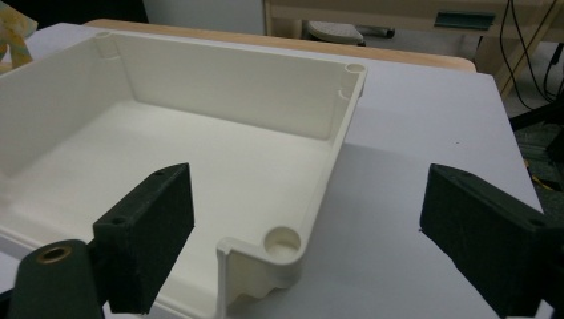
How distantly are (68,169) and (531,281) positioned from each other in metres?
0.331

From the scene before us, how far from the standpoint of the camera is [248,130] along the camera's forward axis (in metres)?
0.310

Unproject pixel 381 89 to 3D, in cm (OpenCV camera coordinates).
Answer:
(12.7, -8.9, 36.9)

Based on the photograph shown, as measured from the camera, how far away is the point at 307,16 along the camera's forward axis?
1.438m

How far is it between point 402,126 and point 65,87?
1.158ft

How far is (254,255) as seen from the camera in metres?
0.119

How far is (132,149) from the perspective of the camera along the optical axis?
0.291 meters

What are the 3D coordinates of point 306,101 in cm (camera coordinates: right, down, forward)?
(2.4, -5.6, 28.0)

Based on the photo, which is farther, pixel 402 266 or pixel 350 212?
pixel 350 212

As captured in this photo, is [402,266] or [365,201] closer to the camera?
[402,266]

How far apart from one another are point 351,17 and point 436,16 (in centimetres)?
36.6

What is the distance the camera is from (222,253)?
4.72 inches

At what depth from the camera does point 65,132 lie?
0.301 meters

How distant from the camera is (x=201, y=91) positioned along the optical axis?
1.037 feet

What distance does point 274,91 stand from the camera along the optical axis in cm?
28.6

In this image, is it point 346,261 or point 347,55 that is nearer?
point 346,261

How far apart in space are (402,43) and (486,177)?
6.565 ft

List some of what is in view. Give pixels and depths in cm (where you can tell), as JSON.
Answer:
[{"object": "white plastic tray", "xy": [333, 140]}, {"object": "bare white table", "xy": [411, 145], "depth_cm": 28.8}]
